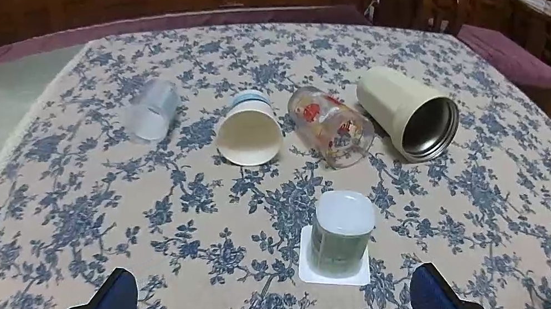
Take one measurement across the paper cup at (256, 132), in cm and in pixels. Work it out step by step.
Physical span ≈ 6.8 cm
Opposite edges: (225, 117), (281, 144)
Span in the image = √((281 - 225)² + (144 - 117)²) = 62 px
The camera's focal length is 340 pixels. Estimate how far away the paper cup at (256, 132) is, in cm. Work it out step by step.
Depth = focal length · physical span / span in the image = 340 · 6.8 / 62 = 37.3 cm
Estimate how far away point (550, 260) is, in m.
0.281
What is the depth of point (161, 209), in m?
0.335
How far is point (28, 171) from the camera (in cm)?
37.0
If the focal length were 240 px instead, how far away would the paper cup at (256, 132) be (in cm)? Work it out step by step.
Depth = focal length · physical span / span in the image = 240 · 6.8 / 62 = 26.3 cm
